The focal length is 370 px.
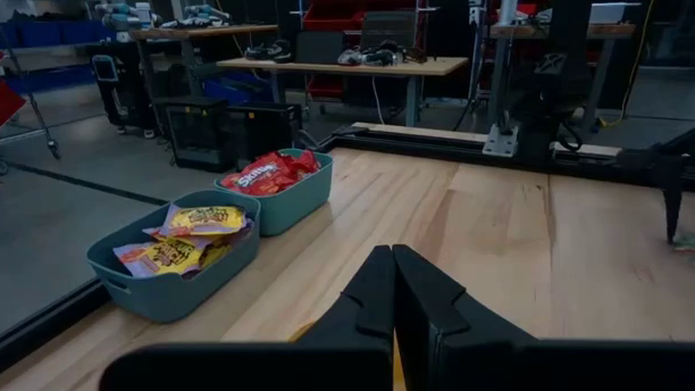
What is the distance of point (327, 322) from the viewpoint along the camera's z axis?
0.063 meters

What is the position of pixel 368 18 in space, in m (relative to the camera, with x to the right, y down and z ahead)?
(0.173, -1.442, 3.006)

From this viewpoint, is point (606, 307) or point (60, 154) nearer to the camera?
point (606, 307)

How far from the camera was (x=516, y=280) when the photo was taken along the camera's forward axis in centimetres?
36.4

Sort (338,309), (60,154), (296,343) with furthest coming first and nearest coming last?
(60,154) > (338,309) > (296,343)

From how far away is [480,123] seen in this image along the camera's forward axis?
3308 mm

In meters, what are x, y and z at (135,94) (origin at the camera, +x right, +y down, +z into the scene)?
(-2.059, -0.977, 3.588)

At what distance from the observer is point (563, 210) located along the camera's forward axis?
1.587 feet

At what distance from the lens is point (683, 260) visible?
38.0cm

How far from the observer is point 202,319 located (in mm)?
329

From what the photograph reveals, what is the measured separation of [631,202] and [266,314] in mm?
503

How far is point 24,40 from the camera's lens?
3.831m

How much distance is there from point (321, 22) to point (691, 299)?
3.554 m

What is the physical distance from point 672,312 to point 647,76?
19.715 ft

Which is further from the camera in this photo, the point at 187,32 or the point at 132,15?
the point at 132,15

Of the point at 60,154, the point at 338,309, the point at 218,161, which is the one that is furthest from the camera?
the point at 60,154

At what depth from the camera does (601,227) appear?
1.454 feet

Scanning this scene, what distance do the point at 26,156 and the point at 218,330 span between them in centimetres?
412.8

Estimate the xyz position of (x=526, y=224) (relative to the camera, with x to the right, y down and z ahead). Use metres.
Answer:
(0.225, 0.037, 0.457)

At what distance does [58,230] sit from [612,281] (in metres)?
2.641

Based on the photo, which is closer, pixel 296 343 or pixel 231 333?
pixel 296 343

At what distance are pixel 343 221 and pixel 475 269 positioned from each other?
177 millimetres

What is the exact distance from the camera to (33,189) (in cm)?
267.9
